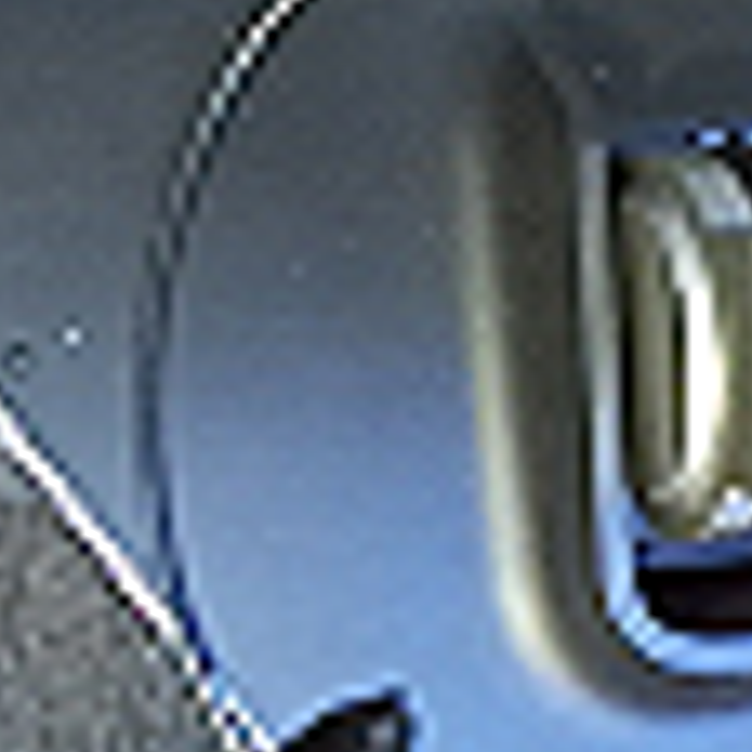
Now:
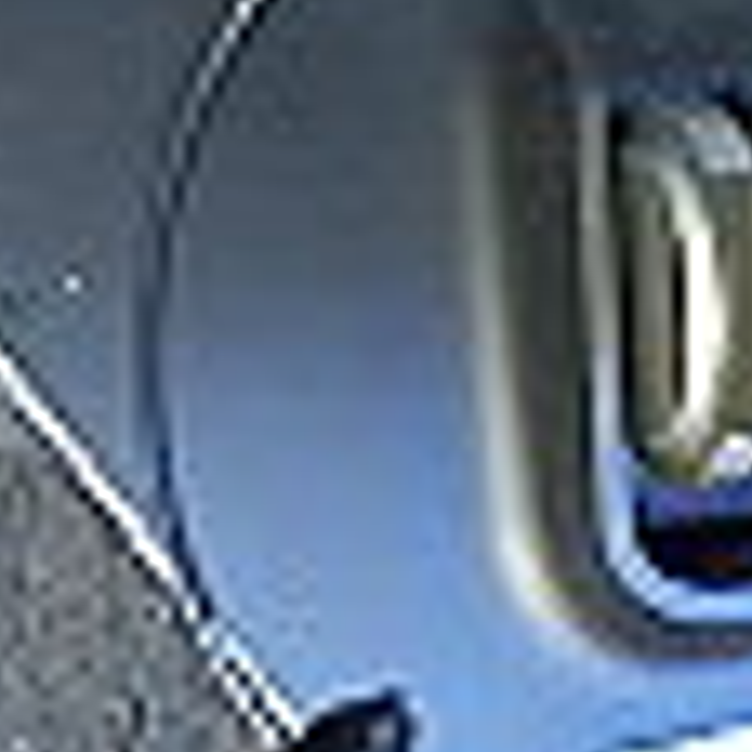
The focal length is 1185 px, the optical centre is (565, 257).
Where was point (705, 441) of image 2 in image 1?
[706, 495]
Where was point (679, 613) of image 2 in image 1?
[679, 666]
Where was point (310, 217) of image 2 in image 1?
[309, 269]
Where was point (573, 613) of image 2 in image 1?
[574, 665]
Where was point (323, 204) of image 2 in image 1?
[322, 255]
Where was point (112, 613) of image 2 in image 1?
[110, 638]
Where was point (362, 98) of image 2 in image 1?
[362, 149]
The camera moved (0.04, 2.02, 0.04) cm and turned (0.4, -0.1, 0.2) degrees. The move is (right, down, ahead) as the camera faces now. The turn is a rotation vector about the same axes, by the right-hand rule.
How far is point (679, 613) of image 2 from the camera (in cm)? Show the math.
In image 1: (679, 666)
Lens distortion: small
With the camera's turn undone = (679, 666) rotated by (-0.4, 0.1, -0.2) degrees = (683, 675)
Disparity in y = 675 − 613 = 62 px
Pixels from centre = 675 − 257 = 418 px
Depth = (focal length × move down − pixels from centre × move ahead) ÷ disparity = (1185 × 2.02 − 418 × 0.04) ÷ 62 = (2393.7 − 16.72) ÷ 62 = 2376.98 ÷ 62 = 38.3 cm
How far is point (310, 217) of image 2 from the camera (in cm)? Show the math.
In image 1: (309, 269)
Lens distortion: small
With the camera's turn undone = (309, 269) rotated by (-0.4, 0.1, -0.2) degrees = (311, 278)
Disparity in y = 278 − 217 = 61 px
Pixels from centre = 278 − 257 = 21 px
Depth = (focal length × move down − pixels from centre × move ahead) ÷ disparity = (1185 × 2.02 − 21 × 0.04) ÷ 61 = (2393.7 − 0.84) ÷ 61 = 2392.86 ÷ 61 = 39.2 cm
